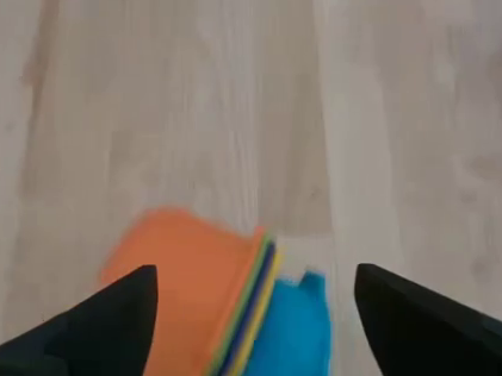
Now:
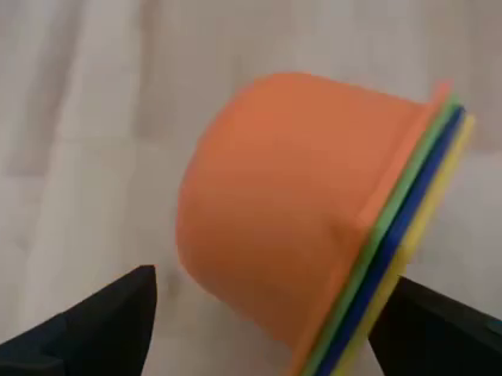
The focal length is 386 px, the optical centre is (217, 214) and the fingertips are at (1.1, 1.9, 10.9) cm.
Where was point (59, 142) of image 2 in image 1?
out of view
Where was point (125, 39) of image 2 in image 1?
[14, 96]
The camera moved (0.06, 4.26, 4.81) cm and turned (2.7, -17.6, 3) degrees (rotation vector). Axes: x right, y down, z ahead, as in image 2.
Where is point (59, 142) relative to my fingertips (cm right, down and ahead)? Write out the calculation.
Match in image 1: out of view, so can't triangulate
Depth ≈ 20.1 cm
Right of the camera = (x - centre x) × depth / focal length = (59 - 217) × 20.1 / 386 = -8.2 cm
Down from the camera = (y - centre y) × depth / focal length = (142 - 214) × 20.1 / 386 = -3.7 cm
From the fingertips = (right, down, depth) - fingertips = (-8.2, -3.7, 20.1) - (1.1, 1.9, 10.9) = (-9.3, -5.6, 9.2) cm
If I closed now, would that point be between the fingertips? no
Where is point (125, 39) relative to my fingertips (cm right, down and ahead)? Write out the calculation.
Match in image 1: (14, 96)
Lens distortion: small
Without the rotation = (14, 96) rotated by (-2.7, 17.6, -3) degrees = (145, 133)
Parallax in y = 133 - 39 = 94 px
Pixels from centre = 133 - 214 = -81 px
Depth = (focal length × move down - pixels from centre × move ahead) / parallax = (386 × 4.26 - (-81) × 4.81) / 94 = (1644.36 - (-389.61)) / 94 = 2033.97 / 94 = 21.6 cm
Right of the camera = (x - centre x) × depth / focal length = (125 - 217) × 21.6 / 386 = -5.1 cm
Down from the camera = (y - centre y) × depth / focal length = (39 - 214) × 21.6 / 386 = -9.8 cm
From the fingertips = (right, down, depth) - fingertips = (-5.1, -9.8, 21.6) - (1.1, 1.9, 10.9) = (-6.2, -11.7, 10.7) cm
If I closed now, would that point be between the fingertips? no
